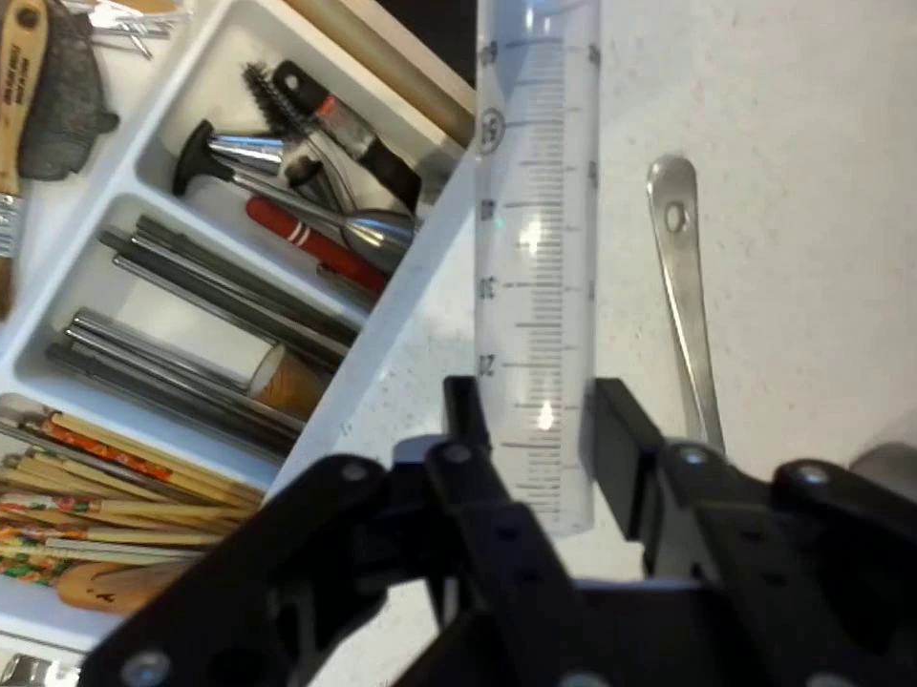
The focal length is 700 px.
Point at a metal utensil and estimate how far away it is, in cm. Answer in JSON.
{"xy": [672, 173], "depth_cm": 36.1}
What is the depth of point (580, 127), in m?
0.160
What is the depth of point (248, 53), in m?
0.395
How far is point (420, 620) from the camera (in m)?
0.359
